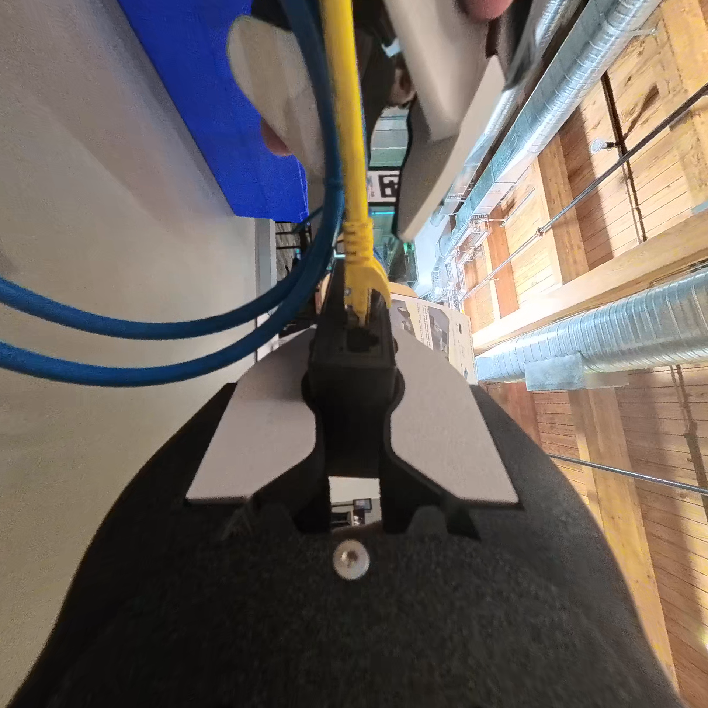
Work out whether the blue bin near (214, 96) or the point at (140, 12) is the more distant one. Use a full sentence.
Checking the blue bin near (214, 96) against the point at (140, 12), the farther from the camera turns out to be the blue bin near (214, 96).
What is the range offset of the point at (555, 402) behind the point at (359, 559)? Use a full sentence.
Along the depth axis, the point at (555, 402) lies beyond the point at (359, 559) by 3.64 m.
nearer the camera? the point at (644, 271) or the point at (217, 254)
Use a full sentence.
Of the point at (217, 254) and the point at (644, 271), the one nearer the lens is the point at (217, 254).
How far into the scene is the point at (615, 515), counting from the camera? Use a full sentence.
The camera sees the point at (615, 515) at a depth of 2.69 m.
